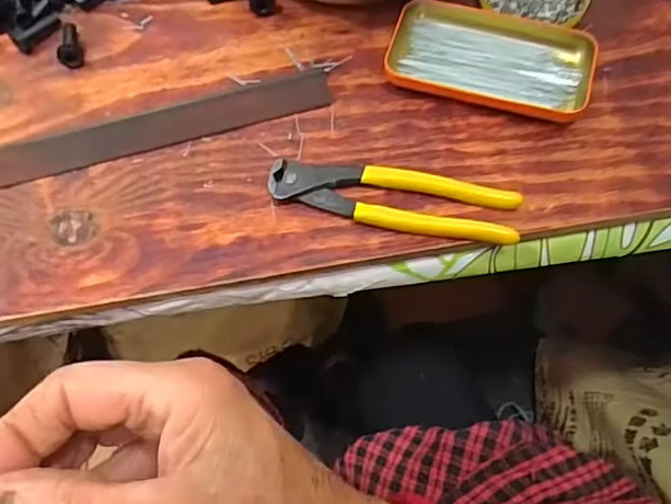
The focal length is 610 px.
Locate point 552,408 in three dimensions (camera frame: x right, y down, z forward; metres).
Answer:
(0.364, 0.262, 1.010)

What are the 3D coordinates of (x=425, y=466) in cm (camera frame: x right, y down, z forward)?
(7.6, 18.1, 51.3)

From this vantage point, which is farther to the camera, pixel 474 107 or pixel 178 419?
pixel 474 107

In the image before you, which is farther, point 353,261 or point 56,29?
point 56,29

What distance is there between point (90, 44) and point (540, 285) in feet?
2.85

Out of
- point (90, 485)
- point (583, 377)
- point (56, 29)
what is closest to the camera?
point (90, 485)

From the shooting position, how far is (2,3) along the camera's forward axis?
1.603ft

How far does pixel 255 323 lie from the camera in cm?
109.7

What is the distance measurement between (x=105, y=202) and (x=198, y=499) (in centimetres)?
28.8

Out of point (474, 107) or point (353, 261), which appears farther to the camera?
point (474, 107)

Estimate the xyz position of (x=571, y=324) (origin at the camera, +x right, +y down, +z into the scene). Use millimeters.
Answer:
(414, 127, 1052)

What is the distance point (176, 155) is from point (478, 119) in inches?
8.59

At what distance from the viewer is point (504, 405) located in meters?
1.08

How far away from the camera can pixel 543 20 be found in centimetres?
46.5

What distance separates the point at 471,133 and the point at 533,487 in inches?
10.93

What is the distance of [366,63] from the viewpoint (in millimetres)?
468

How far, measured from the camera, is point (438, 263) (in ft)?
1.37

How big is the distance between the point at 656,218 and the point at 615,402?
48.3 centimetres

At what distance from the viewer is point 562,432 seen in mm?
948

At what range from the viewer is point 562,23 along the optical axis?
462mm

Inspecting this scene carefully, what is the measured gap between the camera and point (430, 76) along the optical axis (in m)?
0.45

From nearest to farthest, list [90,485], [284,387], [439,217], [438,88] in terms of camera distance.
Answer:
1. [90,485]
2. [439,217]
3. [438,88]
4. [284,387]

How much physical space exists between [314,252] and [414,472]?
23.2 centimetres
